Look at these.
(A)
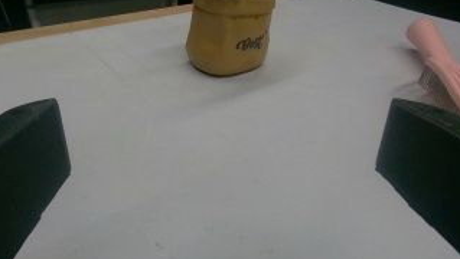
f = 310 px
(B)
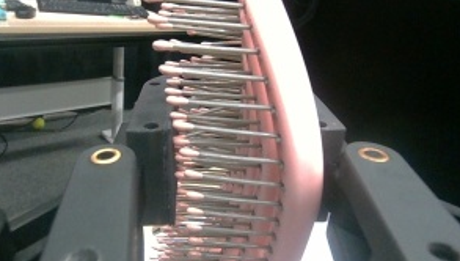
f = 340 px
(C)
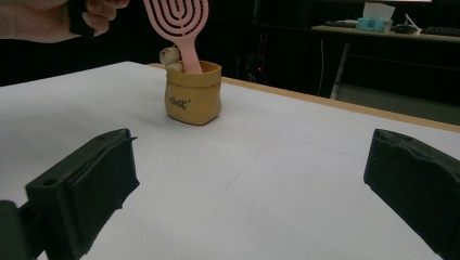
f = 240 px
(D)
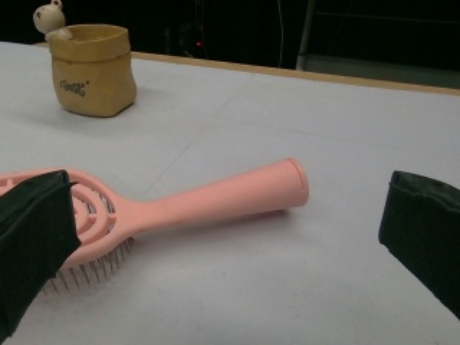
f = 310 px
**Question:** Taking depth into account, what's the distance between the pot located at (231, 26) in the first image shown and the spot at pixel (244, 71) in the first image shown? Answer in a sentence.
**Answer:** The vector from the pot located at (231, 26) in the first image shown to the spot at pixel (244, 71) in the first image shown has a length of 0.052 metres.

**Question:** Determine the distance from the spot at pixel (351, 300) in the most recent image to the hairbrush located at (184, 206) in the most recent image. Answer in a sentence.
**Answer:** In the real scene, the spot at pixel (351, 300) in the most recent image and the hairbrush located at (184, 206) in the most recent image are separated by 0.096 metres, point to point.

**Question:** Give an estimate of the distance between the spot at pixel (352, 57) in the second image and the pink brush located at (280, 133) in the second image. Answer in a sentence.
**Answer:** A string stretched from the spot at pixel (352, 57) in the second image to the pink brush located at (280, 133) in the second image would measure 1.260 metres.

